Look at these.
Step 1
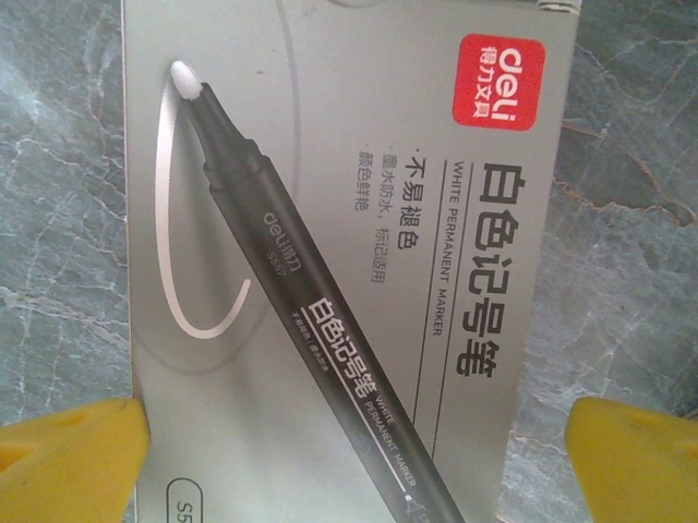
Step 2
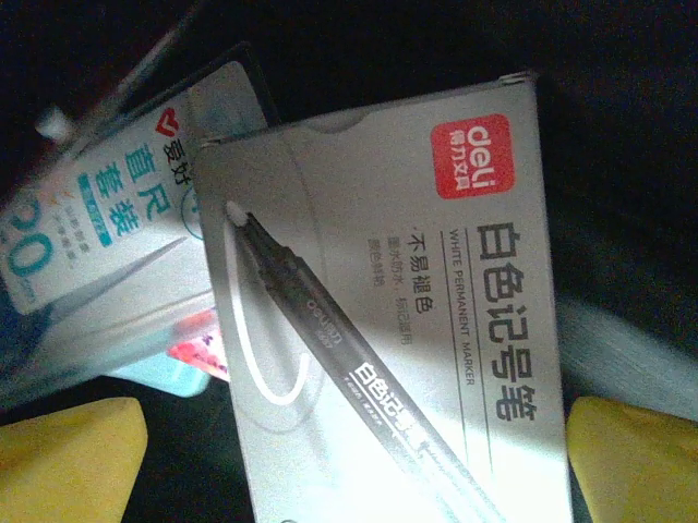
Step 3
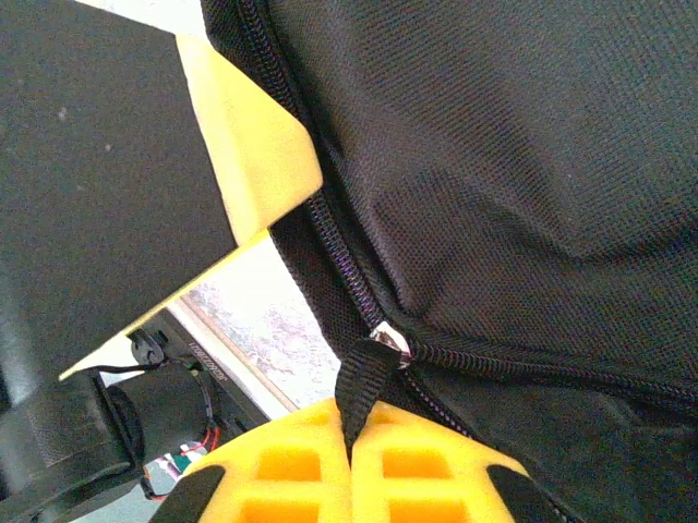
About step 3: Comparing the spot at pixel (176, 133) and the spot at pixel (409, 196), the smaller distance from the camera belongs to the spot at pixel (176, 133).
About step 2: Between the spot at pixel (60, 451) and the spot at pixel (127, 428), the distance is 0.7 inches.
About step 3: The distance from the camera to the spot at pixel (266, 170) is 3.1 inches.
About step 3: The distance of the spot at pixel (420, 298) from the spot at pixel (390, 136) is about 1.7 inches.
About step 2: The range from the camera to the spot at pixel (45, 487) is 2.6 inches.
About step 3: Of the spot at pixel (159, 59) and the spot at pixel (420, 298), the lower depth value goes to the spot at pixel (159, 59).
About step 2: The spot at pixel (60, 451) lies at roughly 2.7 inches from the camera.
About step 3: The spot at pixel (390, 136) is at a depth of 4.3 inches.
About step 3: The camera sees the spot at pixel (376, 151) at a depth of 4.3 inches.
